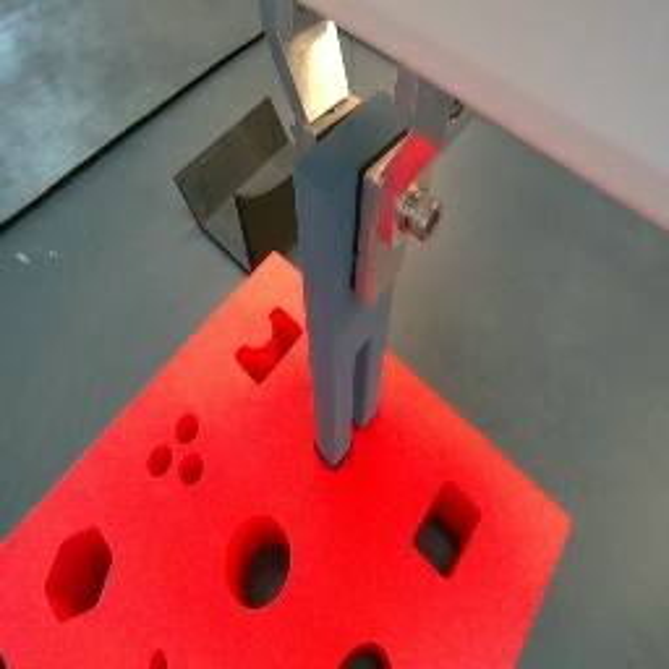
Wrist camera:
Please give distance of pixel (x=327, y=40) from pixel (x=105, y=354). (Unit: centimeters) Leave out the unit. 28.5
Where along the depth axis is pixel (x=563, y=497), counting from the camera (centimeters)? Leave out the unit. 26.9
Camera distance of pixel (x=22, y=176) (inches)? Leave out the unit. 15.8
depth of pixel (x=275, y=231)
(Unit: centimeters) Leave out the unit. 34.2
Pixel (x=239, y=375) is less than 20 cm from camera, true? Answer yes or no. No.
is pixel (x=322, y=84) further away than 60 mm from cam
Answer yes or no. Yes.
